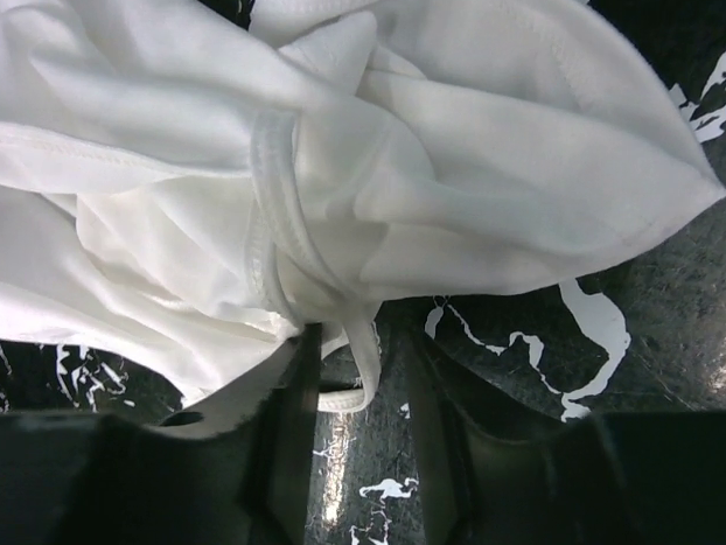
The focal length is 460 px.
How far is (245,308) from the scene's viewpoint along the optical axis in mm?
131

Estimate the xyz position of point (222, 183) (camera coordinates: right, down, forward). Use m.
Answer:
(-0.037, -0.023, 0.121)

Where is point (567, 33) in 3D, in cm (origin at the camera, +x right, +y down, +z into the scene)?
(4.6, -5.3, 10.1)

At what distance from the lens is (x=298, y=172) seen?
0.11m

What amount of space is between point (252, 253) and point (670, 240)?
0.11 metres

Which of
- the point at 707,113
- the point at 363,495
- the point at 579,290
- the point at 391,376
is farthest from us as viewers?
the point at 363,495

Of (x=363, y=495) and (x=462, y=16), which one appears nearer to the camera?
(x=462, y=16)

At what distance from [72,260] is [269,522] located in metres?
0.13

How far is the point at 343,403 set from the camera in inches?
6.64

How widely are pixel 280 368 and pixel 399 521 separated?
118 mm

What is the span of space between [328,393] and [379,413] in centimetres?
2.1

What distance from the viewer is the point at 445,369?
4.01 inches

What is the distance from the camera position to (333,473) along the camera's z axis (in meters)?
0.19

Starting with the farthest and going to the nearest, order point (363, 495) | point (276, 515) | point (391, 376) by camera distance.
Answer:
point (363, 495), point (391, 376), point (276, 515)

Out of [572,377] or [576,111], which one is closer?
[576,111]

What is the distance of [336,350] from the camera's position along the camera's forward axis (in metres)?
0.17

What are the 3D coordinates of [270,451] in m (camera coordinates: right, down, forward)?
(-0.013, 0.025, 0.064)

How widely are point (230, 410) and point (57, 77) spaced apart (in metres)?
0.10

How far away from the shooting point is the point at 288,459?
3.02 inches

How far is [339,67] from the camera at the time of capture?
4.24 inches

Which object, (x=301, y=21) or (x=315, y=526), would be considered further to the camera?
(x=315, y=526)

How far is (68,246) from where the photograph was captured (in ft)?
0.51
